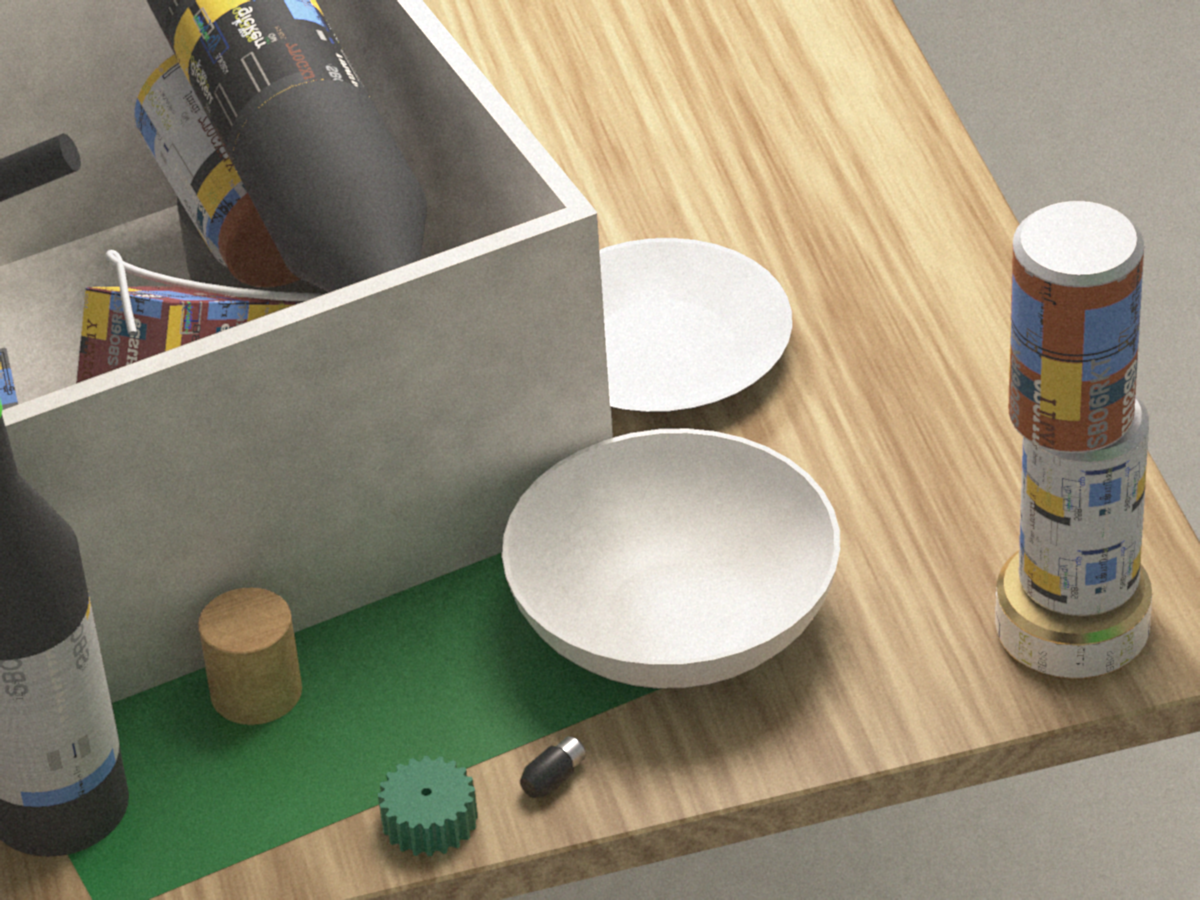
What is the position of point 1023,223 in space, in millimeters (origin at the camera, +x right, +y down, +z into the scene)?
(215, -115, 1921)

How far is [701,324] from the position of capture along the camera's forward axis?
2.295m

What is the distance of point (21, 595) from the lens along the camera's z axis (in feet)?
6.179

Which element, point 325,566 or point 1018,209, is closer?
point 325,566

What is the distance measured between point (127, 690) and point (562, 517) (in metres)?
0.263

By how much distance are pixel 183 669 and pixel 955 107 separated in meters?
1.973

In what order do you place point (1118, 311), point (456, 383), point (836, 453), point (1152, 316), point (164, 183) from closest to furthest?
point (1118, 311) → point (456, 383) → point (836, 453) → point (164, 183) → point (1152, 316)

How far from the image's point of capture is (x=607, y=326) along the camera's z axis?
2.298 meters

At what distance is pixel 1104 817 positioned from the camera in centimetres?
319.0

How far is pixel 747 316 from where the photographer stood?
228.9 centimetres

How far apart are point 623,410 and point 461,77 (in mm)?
238

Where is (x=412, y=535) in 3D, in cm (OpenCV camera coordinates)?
(-10.5, 4.8, 212.1)

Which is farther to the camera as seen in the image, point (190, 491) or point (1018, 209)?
point (1018, 209)

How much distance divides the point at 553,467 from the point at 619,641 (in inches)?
4.23

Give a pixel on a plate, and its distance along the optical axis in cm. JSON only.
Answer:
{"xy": [687, 322], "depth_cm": 229.7}

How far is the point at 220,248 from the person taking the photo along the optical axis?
7.329 ft

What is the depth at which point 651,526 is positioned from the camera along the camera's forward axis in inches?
84.80

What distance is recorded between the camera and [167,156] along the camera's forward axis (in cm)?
226.8
